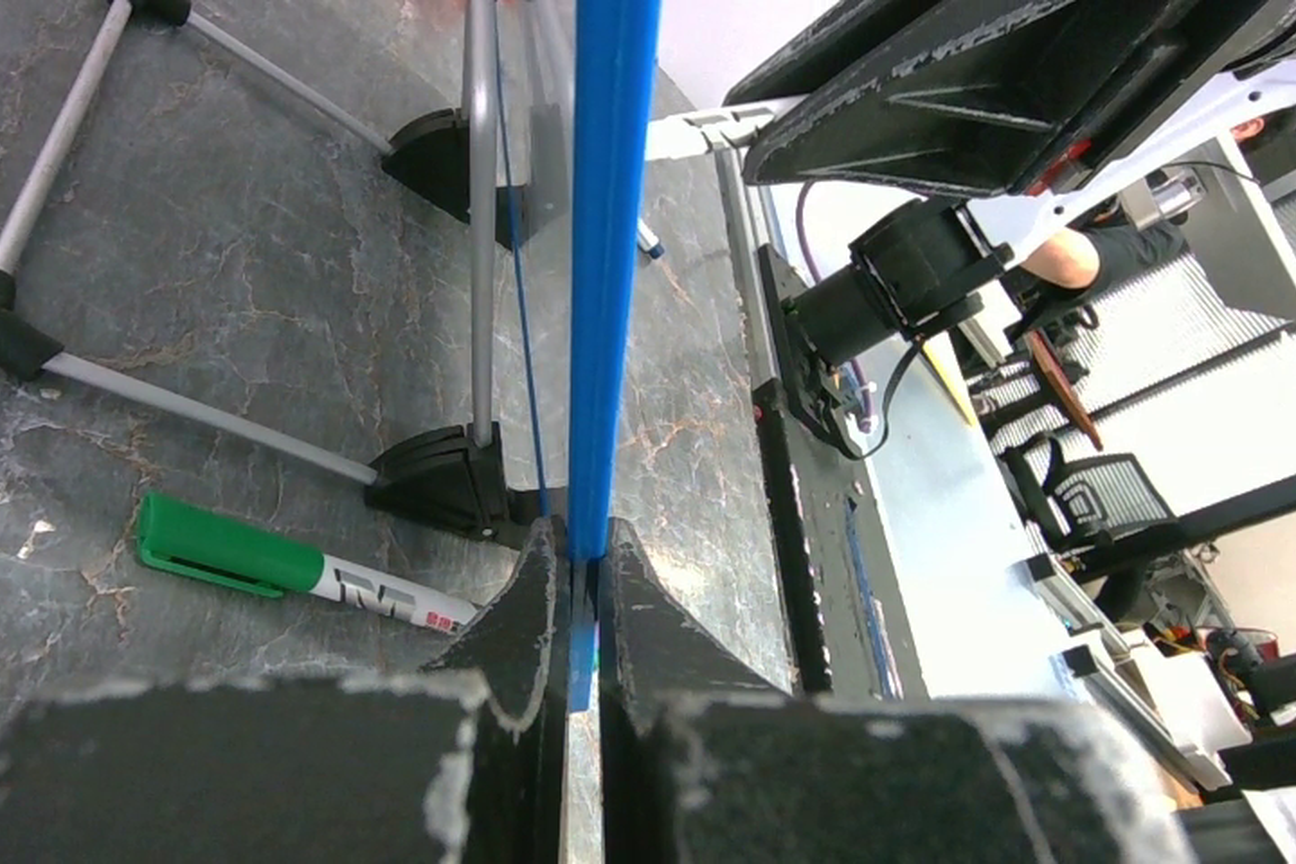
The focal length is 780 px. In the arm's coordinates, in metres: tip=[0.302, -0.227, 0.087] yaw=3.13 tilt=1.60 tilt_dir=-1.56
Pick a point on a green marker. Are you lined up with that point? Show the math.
Green marker: at (197, 544)
Where the gripper would land if it went straight down: (360, 672)
Offset right in the picture ≈ -0.050 m
Offset up in the picture ≈ 0.010 m
Picture right, in the arm's axes = (cos(yaw), sin(yaw)) = (cos(3.13), sin(3.13)) = (-1.000, 0.012)
Picture up, in the arm's axes = (-sin(yaw), cos(yaw)) = (-0.012, -1.000)
Move = offset right · picture right + offset up · picture up = -0.050 · (-1.000, 0.012) + 0.010 · (-0.012, -1.000) = (0.050, -0.011) m
New position = tip + move = (0.302, -0.227) + (0.050, -0.011) = (0.352, -0.238) m
Distance to move = √(0.050² + (-0.011)²) = 0.051 m
Lined up (within 0.02 m)? 0.051 ≥ 0.02, so no
